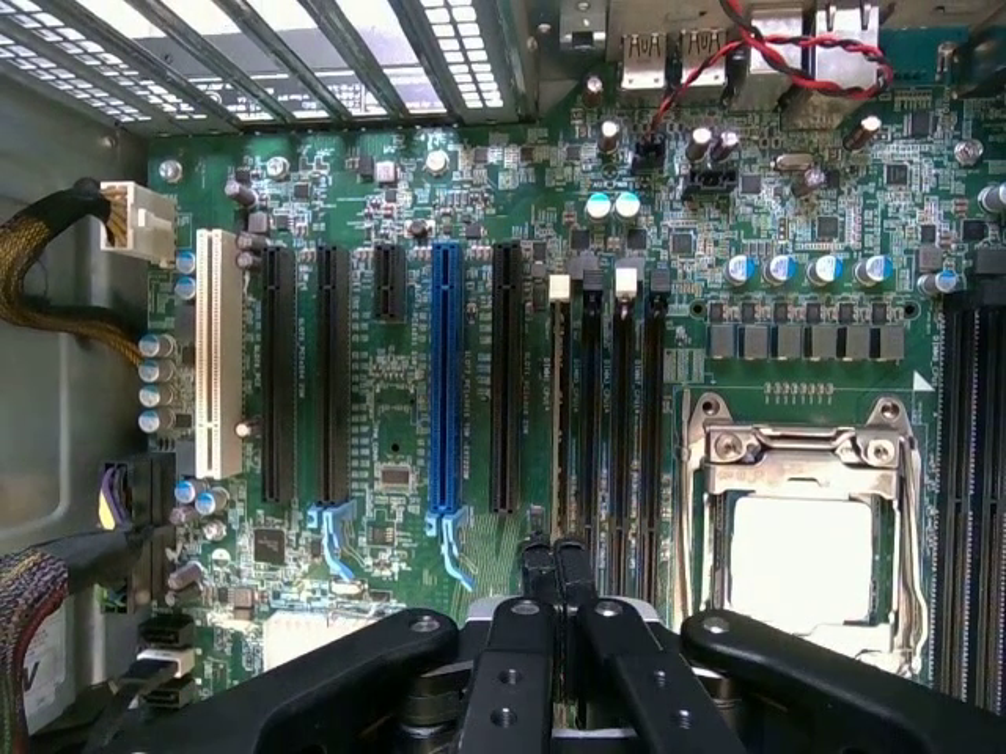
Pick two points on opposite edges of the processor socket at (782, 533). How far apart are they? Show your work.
True size ≈ 7.5 cm
Opposite edges: (677, 530), (919, 537)
Size in pixels = √((919 − 677)² + (537 − 530)²) = 242 px
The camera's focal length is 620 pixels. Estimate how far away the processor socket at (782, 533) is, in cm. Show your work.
Distance = focal length × true size ÷ size in pixels = 620 × 7.5 ÷ 242 = 19.2 cm
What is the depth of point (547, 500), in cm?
21.3
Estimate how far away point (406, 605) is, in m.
0.221
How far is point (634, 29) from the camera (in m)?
0.185
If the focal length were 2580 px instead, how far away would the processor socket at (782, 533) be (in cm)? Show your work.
Distance = focal length × true size ÷ size in pixels = 2580 × 7.5 ÷ 242 = 80.0 cm
